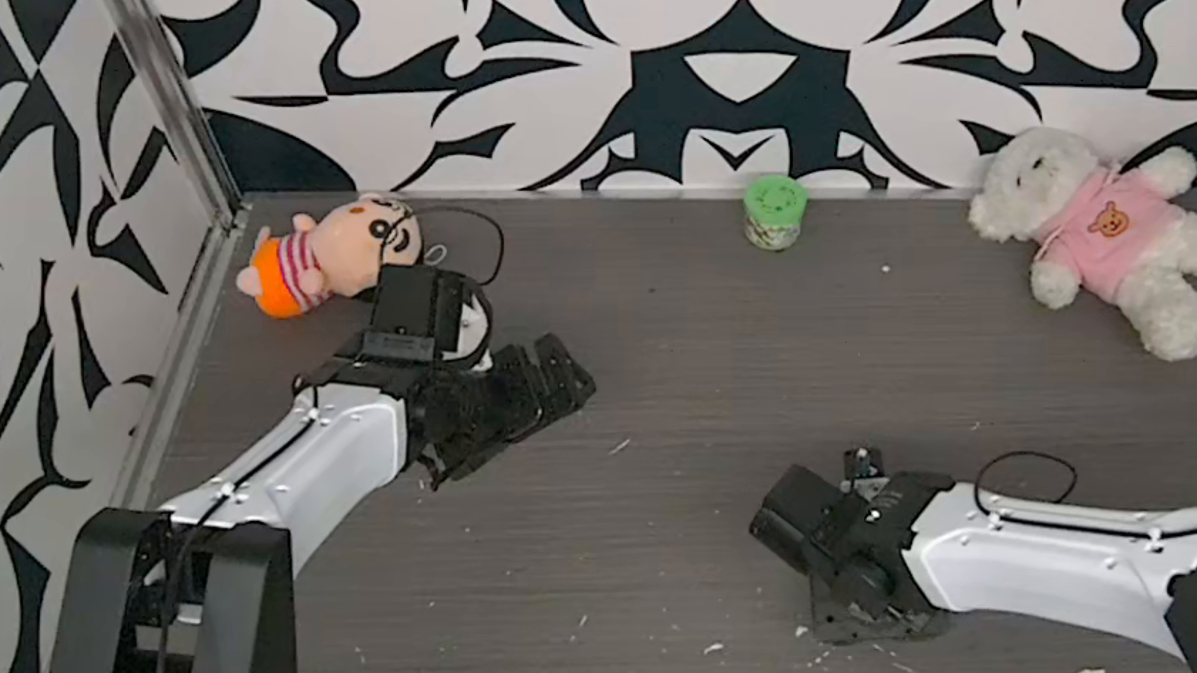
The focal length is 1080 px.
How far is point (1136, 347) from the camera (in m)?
1.045
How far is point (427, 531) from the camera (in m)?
0.966
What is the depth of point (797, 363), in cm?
109.9
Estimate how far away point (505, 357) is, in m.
0.845
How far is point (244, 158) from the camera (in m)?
1.212
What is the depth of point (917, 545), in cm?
63.3
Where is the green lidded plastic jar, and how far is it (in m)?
(774, 202), 1.155 m
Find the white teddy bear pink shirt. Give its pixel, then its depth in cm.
(1116, 235), 108.7 cm
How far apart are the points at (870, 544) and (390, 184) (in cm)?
81.3
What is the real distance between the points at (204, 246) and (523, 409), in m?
0.620
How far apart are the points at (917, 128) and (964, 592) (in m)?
0.690
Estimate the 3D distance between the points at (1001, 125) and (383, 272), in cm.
73.5
